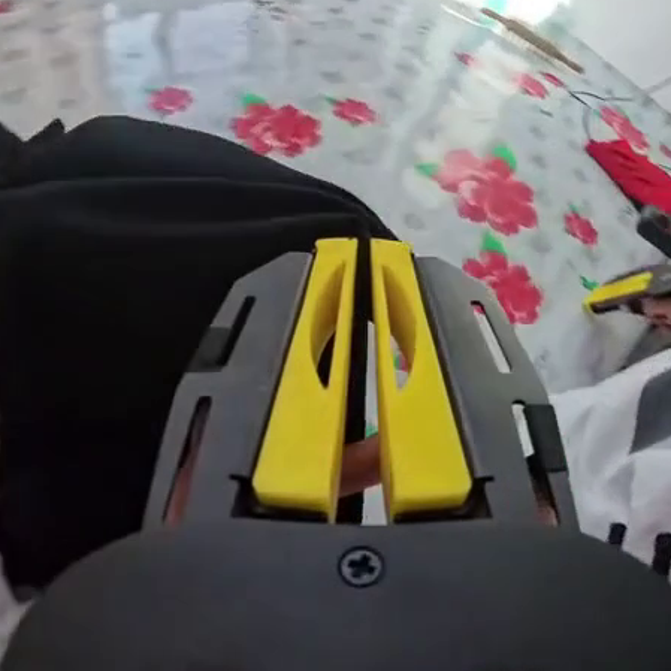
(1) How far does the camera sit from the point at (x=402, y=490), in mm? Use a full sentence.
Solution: In this image, the depth of the point at (x=402, y=490) is roughly 67 mm.
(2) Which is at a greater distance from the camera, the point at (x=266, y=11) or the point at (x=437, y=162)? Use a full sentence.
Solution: Between the point at (x=266, y=11) and the point at (x=437, y=162), the more distant from the lens is the point at (x=266, y=11).
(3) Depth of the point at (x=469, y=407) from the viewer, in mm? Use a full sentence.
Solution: The depth of the point at (x=469, y=407) is 77 mm.
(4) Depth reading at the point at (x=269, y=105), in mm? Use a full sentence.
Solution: The range from the camera to the point at (x=269, y=105) is 558 mm.
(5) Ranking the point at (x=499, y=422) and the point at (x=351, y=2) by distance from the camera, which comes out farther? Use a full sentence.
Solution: Of the point at (x=499, y=422) and the point at (x=351, y=2), the more distant from the viewpoint is the point at (x=351, y=2).
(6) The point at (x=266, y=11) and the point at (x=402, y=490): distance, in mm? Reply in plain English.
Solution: Straight-line distance, the point at (x=266, y=11) to the point at (x=402, y=490): 941 mm.
